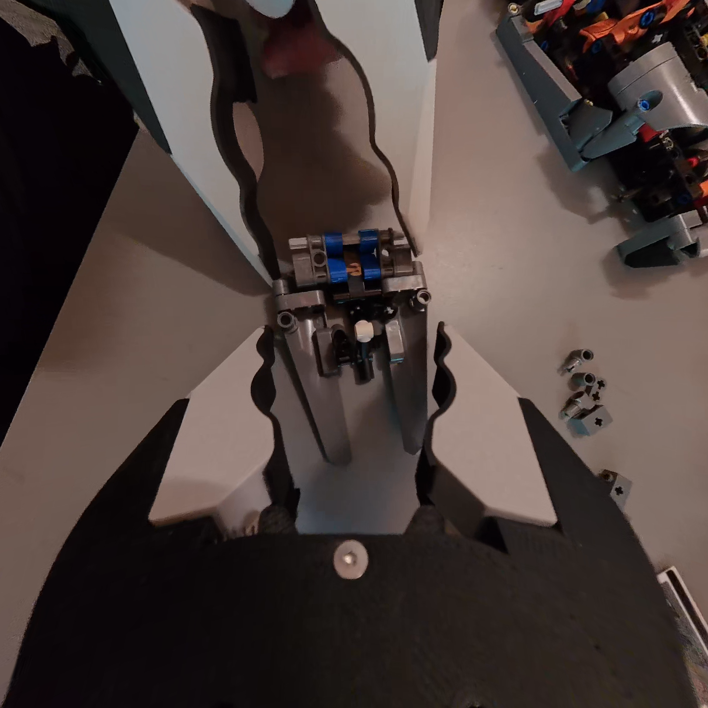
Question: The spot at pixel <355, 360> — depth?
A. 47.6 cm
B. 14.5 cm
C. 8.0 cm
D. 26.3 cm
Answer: B

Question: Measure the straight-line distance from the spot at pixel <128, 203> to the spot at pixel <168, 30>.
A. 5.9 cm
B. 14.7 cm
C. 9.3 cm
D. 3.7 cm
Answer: C

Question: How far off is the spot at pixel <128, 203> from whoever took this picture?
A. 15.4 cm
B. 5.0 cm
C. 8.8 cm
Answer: A

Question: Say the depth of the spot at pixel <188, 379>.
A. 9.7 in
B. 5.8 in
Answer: B

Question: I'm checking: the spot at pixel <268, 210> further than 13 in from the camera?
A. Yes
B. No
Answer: B

